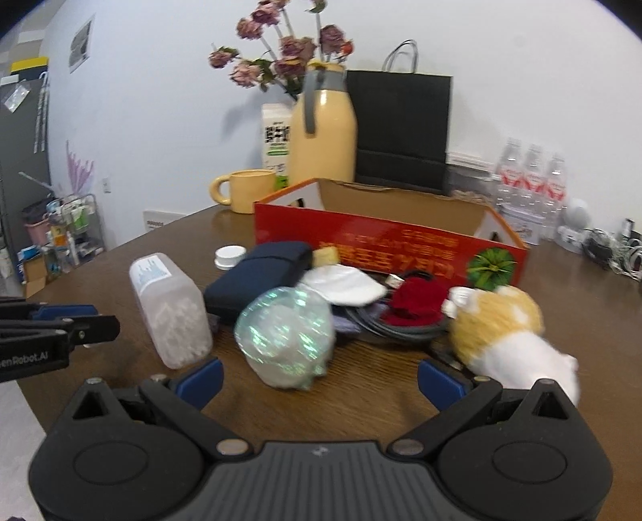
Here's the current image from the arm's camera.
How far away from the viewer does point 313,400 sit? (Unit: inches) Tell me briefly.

Point 313,400 sits about 7.4 inches away.

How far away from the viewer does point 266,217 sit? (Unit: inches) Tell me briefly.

Point 266,217 sits about 13.8 inches away.

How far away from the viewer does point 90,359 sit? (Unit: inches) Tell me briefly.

Point 90,359 sits about 7.7 inches away.

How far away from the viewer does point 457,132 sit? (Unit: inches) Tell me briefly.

Point 457,132 sits about 24.1 inches away.

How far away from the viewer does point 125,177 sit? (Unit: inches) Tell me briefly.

Point 125,177 sits about 45.8 inches away.

